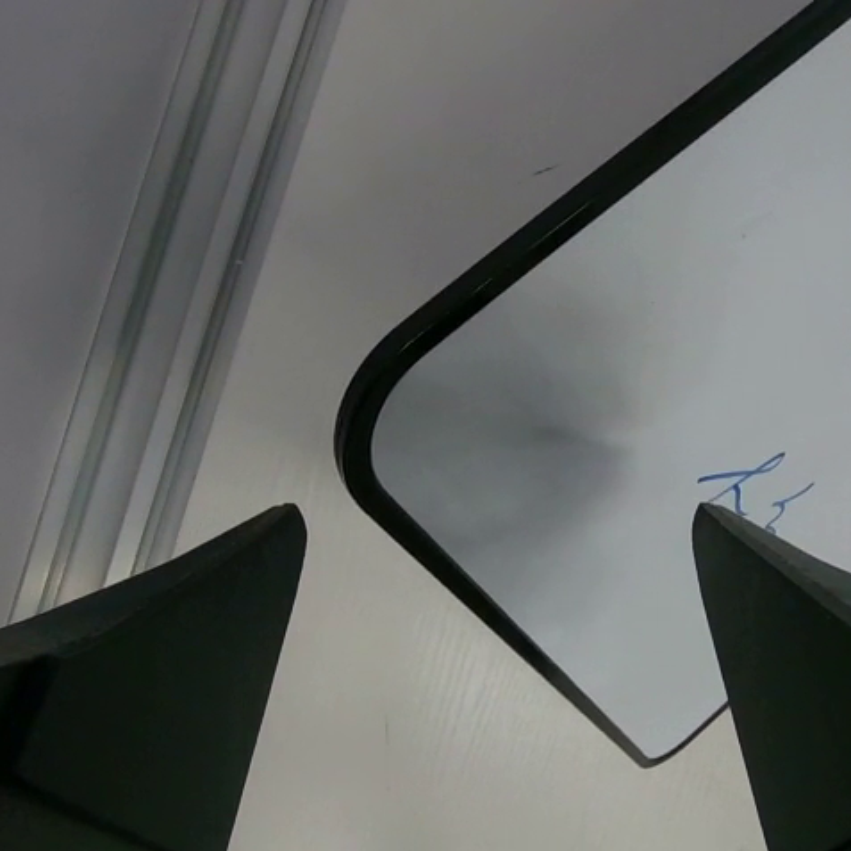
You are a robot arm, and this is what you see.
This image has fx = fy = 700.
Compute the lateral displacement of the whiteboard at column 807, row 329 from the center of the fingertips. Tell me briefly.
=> Estimate: 0.08 metres right.
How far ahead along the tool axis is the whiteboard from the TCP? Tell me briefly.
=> Still 0.06 metres.
